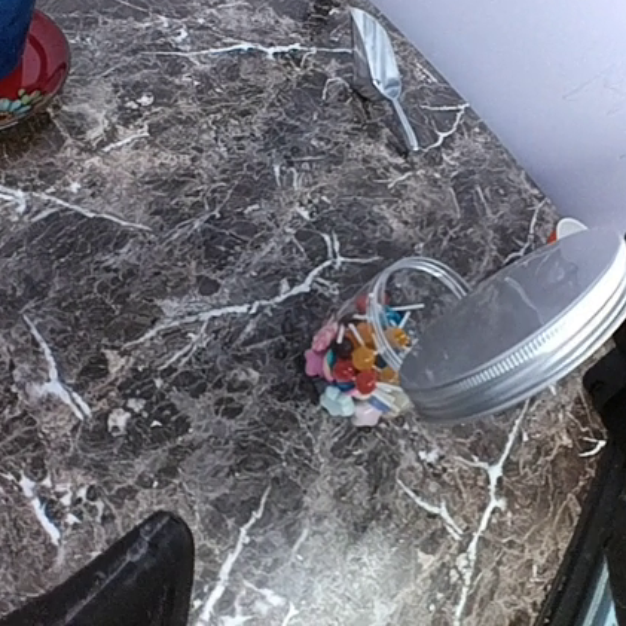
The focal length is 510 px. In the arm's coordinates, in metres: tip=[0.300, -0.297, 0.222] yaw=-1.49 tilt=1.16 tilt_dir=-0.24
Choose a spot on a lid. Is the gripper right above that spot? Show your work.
Lid: pixel (552, 307)
Spot straight below the gripper: (177, 562)
Gap right in the picture: about 0.032 m
Gap up in the picture: about 0.056 m
Picture right, in the arm's axes = (cos(yaw), sin(yaw)) = (cos(-1.49), sin(-1.49)) = (0.081, -0.997)
Picture up, in the arm's axes = (-sin(yaw), cos(yaw)) = (0.997, 0.081)
Move = gap right * picture right + gap up * picture up = 0.032 * (0.081, -0.997) + 0.056 * (0.997, 0.081) = (0.058, -0.027) m
Goal = tip + move = (0.300, -0.297) + (0.058, -0.027) = (0.358, -0.324) m
Distance to move = sqrt(0.058^2 + (-0.027)^2) = 0.064 m
Lined up (within 0.02 m)? 0.064 >= 0.02, so no
